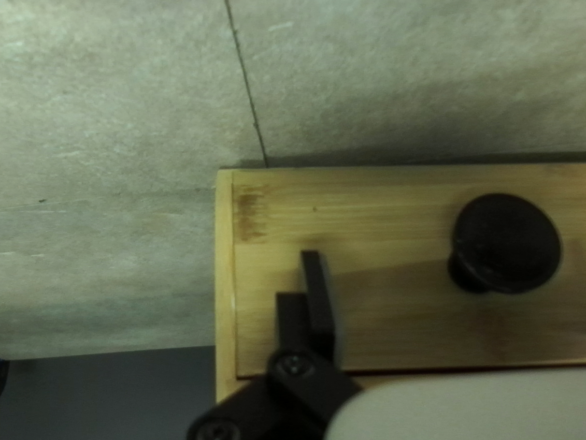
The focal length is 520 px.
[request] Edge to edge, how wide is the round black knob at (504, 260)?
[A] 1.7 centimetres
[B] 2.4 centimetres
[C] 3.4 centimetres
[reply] [C]
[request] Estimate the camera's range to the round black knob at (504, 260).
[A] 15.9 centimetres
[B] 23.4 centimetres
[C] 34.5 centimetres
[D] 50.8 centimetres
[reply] [A]
